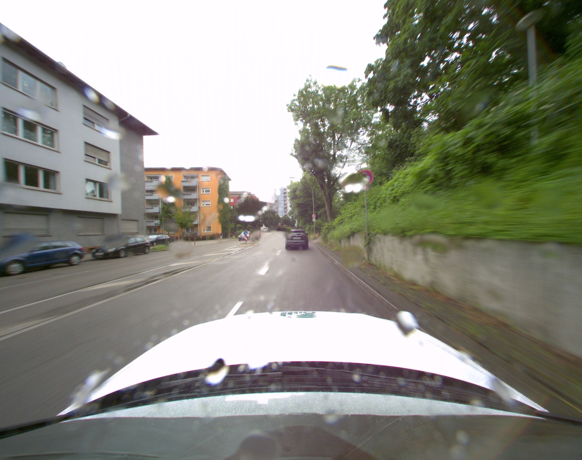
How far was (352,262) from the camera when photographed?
337 inches

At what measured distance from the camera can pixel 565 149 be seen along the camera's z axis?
12.0 feet

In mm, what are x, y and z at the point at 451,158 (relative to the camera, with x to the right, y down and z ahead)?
(3830, -1707, 5324)

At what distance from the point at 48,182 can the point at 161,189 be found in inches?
1067

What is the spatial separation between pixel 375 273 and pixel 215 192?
153 feet

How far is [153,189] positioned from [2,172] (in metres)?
35.6

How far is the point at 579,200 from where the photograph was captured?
2.41m

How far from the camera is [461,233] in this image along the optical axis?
3602mm

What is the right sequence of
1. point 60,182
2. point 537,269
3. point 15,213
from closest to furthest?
point 537,269 < point 15,213 < point 60,182

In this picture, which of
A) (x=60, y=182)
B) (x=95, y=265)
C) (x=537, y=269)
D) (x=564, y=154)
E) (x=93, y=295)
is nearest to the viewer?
(x=537, y=269)

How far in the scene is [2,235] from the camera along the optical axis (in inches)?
498

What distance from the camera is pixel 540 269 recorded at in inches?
96.2

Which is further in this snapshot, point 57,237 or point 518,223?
point 57,237

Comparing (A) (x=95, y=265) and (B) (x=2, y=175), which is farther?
(B) (x=2, y=175)

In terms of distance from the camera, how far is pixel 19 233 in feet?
44.3

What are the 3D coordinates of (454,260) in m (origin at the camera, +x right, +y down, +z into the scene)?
(2.79, 0.54, 3.81)

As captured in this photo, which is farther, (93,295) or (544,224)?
(93,295)

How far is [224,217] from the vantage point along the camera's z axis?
50118 millimetres

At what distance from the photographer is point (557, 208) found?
2.43 metres

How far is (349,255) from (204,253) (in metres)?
9.64

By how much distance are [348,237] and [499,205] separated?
8144 mm

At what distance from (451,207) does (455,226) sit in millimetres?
638

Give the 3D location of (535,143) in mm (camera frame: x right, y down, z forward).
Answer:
(4456, -1554, 4029)
